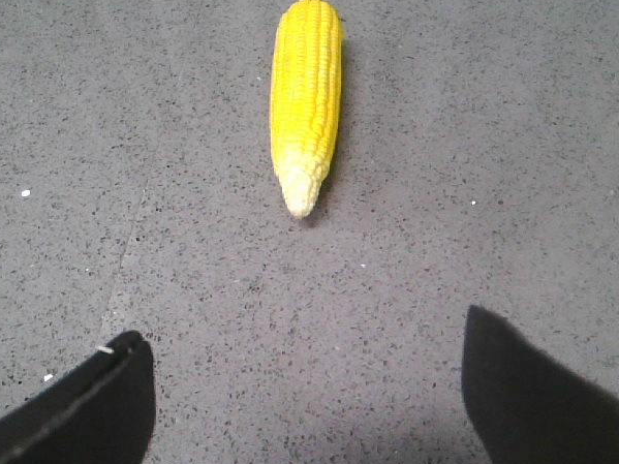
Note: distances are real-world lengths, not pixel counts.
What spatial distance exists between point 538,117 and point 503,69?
55 millimetres

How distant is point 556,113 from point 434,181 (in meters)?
0.115

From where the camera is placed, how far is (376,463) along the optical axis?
251 mm

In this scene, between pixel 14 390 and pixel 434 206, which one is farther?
pixel 434 206

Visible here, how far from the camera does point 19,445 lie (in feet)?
0.233

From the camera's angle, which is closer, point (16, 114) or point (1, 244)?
point (1, 244)

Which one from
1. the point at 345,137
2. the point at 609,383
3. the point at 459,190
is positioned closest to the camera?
the point at 609,383

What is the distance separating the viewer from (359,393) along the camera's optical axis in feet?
0.881

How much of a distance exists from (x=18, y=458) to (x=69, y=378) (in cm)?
2.4

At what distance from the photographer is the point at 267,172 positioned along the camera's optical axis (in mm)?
351

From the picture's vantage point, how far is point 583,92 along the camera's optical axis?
38.9cm

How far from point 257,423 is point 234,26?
330mm

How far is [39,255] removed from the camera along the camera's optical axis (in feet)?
1.030

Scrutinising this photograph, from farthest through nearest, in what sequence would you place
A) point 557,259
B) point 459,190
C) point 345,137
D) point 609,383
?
point 345,137 > point 459,190 > point 557,259 > point 609,383

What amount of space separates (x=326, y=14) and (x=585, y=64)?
0.689 ft

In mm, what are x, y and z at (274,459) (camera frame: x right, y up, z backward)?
(-17, -111, -252)

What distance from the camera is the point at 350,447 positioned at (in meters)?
0.255

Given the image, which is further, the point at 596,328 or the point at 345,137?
the point at 345,137

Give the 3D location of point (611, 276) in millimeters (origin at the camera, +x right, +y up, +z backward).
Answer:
(177, -26, -304)

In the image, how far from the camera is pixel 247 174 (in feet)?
1.147

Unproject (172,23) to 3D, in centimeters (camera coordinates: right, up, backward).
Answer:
(-12.0, 18.2, -44.2)

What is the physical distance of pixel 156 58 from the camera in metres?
0.416

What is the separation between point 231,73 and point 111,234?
0.165 metres
